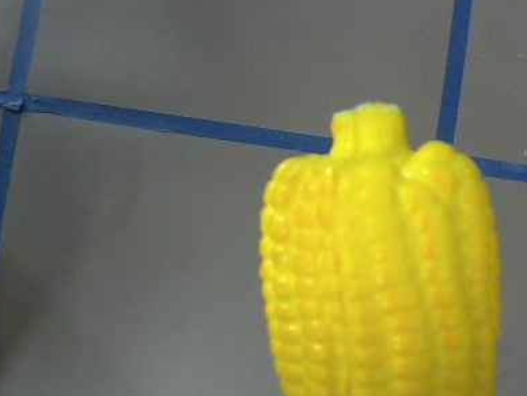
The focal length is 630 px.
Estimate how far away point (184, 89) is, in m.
0.35
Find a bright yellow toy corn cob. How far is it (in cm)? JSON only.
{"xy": [380, 328], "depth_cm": 11.4}
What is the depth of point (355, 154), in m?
0.12
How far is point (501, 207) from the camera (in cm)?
34.6
